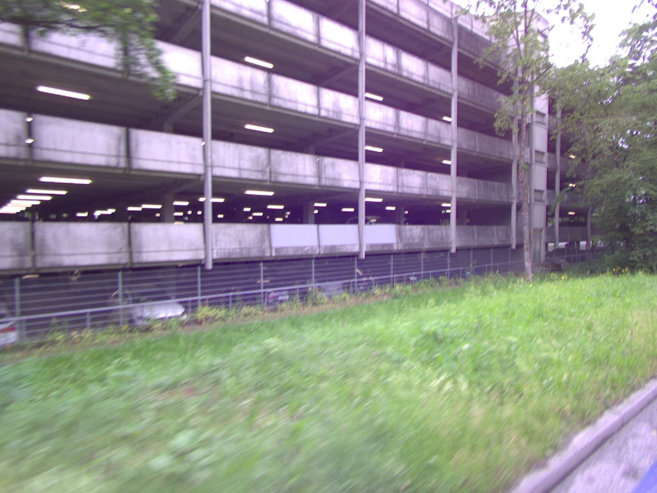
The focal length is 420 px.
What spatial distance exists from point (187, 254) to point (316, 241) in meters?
5.58

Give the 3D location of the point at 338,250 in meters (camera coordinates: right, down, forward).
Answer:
(0.45, 0.20, 18.60)

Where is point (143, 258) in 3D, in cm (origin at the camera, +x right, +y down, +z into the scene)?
(-585, 36, 1348)

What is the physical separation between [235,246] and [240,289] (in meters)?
1.56

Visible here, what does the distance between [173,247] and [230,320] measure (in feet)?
10.5

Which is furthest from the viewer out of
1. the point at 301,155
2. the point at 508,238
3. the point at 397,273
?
the point at 508,238

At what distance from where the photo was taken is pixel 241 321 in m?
15.1

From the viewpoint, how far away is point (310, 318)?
1409cm

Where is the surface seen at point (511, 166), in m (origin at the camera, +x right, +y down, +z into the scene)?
(14.03, -5.94, 31.63)

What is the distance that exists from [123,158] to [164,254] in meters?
3.12

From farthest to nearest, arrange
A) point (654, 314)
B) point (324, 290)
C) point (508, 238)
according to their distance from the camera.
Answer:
1. point (508, 238)
2. point (324, 290)
3. point (654, 314)

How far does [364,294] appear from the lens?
19.5 metres

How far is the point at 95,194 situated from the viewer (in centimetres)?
2155

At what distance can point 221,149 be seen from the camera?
49.3 ft

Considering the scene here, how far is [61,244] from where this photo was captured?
39.7 feet

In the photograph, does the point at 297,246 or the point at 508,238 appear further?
the point at 508,238

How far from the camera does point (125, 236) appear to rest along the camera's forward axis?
43.2ft

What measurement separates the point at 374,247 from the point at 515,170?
14979 mm

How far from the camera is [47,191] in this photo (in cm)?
1867

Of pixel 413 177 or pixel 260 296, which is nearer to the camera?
pixel 260 296

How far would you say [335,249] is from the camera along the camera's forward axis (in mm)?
18526

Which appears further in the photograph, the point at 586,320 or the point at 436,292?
the point at 436,292

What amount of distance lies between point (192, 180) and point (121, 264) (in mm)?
3741
